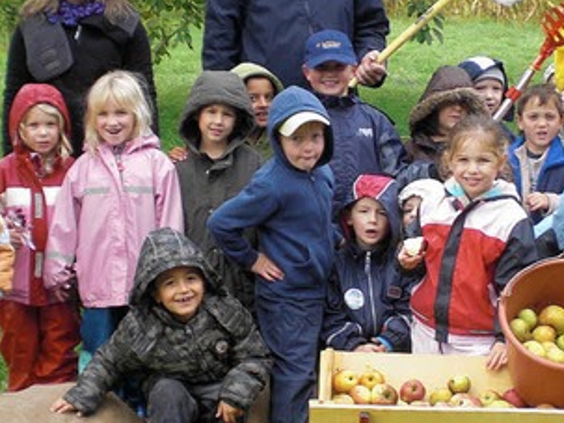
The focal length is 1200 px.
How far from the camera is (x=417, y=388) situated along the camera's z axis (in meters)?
4.10

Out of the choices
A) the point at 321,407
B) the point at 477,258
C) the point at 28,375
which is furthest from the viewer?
the point at 28,375

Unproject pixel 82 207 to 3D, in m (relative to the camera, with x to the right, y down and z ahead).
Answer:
(-0.82, -0.02, 4.98)

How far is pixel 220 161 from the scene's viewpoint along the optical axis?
198 inches

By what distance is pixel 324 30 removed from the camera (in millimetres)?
5345

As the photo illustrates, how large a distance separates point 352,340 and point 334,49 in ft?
4.06

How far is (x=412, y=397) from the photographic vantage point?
408 centimetres

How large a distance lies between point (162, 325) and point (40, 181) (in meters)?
0.97

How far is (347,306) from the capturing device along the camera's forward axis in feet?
16.2

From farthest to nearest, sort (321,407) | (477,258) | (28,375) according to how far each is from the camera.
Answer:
(28,375) → (477,258) → (321,407)

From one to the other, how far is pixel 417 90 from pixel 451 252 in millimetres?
9958

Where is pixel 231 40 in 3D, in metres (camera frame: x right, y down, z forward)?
(-0.23, -0.80, 5.61)

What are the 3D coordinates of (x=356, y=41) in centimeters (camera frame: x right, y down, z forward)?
(35, -80, 572)

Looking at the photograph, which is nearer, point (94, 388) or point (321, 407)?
point (321, 407)

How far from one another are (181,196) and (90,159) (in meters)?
0.41

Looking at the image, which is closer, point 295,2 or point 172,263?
point 172,263

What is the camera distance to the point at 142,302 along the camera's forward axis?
4658mm

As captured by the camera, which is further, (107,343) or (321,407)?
(107,343)

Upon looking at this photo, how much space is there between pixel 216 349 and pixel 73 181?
959mm

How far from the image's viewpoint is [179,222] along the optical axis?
16.3 feet

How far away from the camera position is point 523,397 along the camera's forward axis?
3879 mm

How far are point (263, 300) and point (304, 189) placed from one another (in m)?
0.50

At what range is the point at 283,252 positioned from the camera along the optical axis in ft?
15.8
